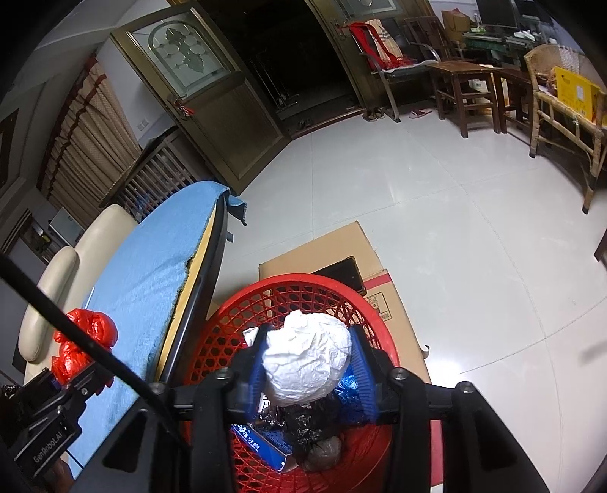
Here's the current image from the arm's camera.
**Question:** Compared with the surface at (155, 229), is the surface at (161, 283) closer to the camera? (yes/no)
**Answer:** Yes.

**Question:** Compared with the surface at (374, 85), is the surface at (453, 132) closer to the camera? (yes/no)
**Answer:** Yes.

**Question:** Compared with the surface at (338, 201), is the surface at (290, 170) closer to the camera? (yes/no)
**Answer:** No.

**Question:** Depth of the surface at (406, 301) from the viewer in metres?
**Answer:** 0.772 metres.

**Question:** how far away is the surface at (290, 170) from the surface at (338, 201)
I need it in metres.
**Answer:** 0.749 metres.

